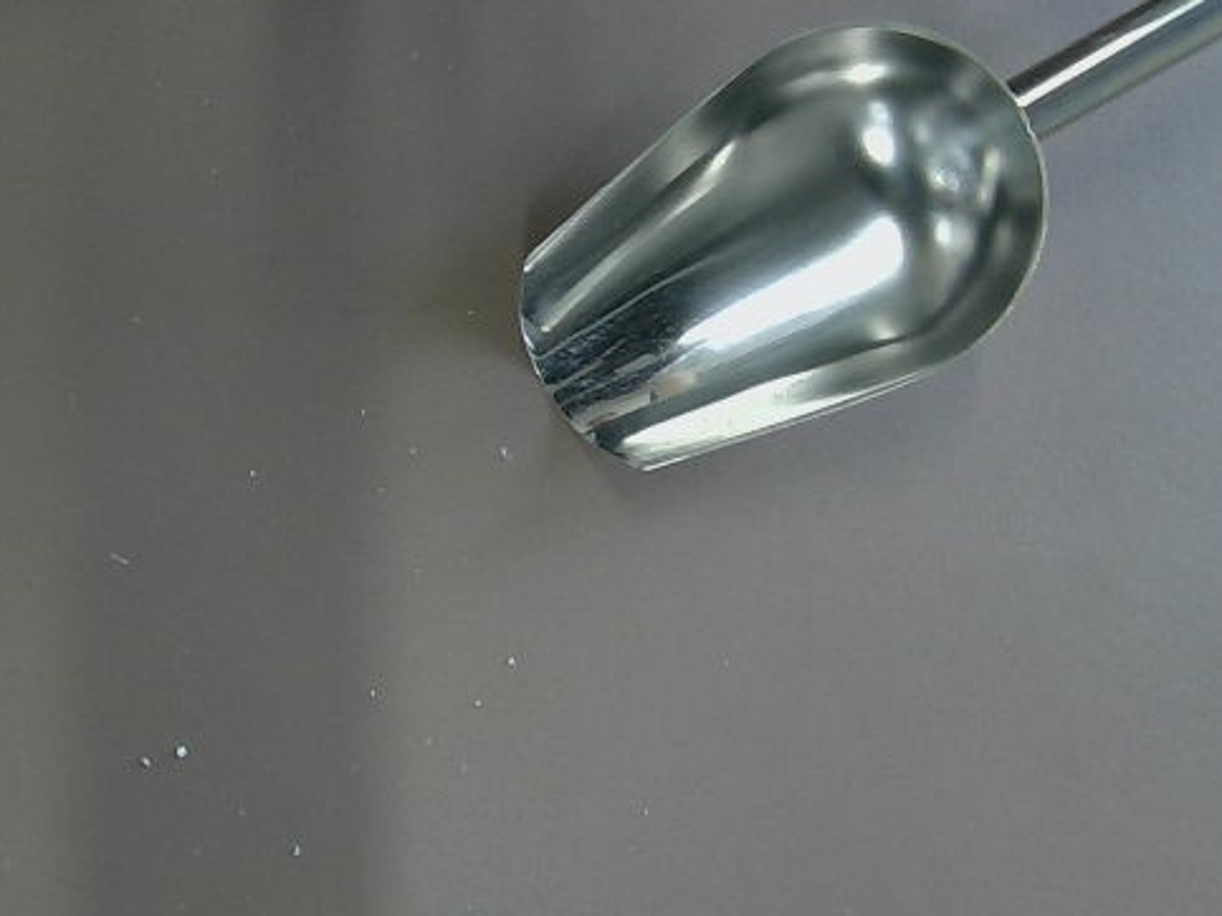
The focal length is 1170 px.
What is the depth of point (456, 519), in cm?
35.2
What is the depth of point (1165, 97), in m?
0.354
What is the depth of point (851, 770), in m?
0.358
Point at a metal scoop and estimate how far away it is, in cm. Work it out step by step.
Position in the image: (800, 234)
Endpoints: (864, 29), (1027, 273)
Size in the image = √((1027 - 864)² + (273 - 29)²) = 293 px
Actual size ≈ 8.0 cm
Depth = focal length × actual size / size in the image = 1170 × 8.0 / 293 = 31.9 cm
